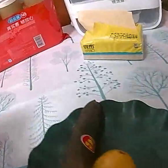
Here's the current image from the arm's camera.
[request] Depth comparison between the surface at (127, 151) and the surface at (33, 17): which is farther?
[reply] The surface at (33, 17).
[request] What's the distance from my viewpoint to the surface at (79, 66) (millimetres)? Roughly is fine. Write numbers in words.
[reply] Four hundred five millimetres.
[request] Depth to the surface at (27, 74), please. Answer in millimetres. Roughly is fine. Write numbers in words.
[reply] Four hundred thirty-eight millimetres.
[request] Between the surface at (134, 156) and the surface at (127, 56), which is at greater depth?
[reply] The surface at (127, 56).
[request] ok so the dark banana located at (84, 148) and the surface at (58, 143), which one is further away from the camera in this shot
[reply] The surface at (58, 143).
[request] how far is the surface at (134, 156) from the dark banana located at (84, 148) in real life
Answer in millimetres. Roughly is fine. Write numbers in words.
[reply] Seventy-one millimetres.
